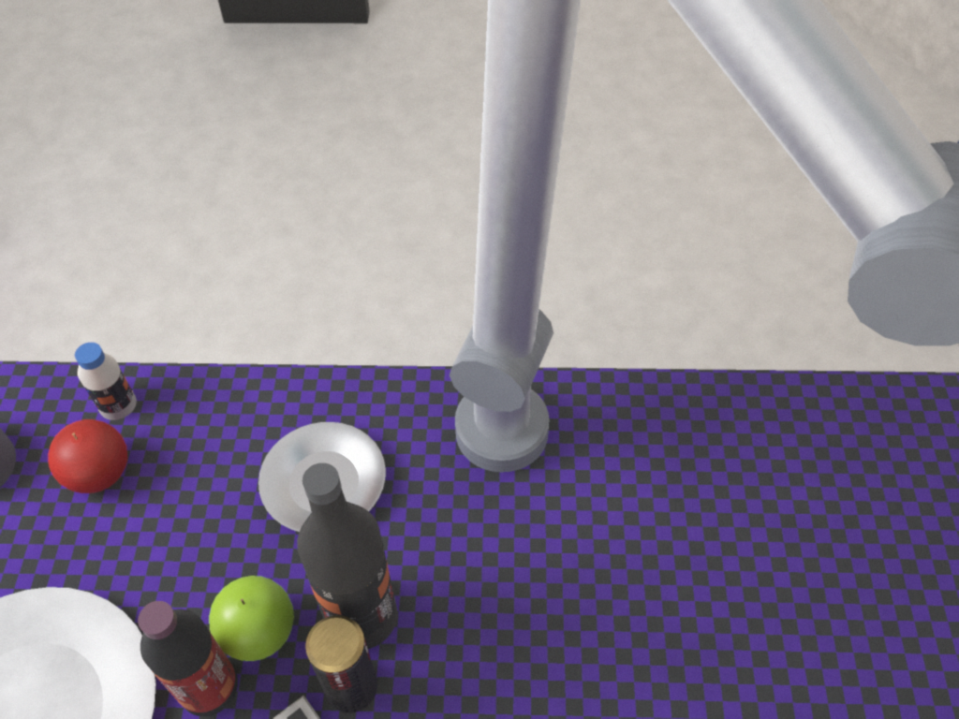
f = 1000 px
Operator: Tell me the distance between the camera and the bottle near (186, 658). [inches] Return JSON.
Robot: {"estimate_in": 35.0}
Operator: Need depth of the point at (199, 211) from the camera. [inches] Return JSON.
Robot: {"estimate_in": 100.9}
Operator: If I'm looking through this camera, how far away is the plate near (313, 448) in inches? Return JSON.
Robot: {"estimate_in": 46.1}
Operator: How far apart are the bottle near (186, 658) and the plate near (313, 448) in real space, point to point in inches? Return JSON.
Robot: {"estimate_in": 13.0}
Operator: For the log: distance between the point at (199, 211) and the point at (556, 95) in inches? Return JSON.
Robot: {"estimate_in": 78.6}
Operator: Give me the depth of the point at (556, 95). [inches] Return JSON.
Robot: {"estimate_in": 28.9}
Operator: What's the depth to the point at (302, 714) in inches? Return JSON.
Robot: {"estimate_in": 38.7}
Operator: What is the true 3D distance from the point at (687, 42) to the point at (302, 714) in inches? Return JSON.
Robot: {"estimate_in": 96.9}
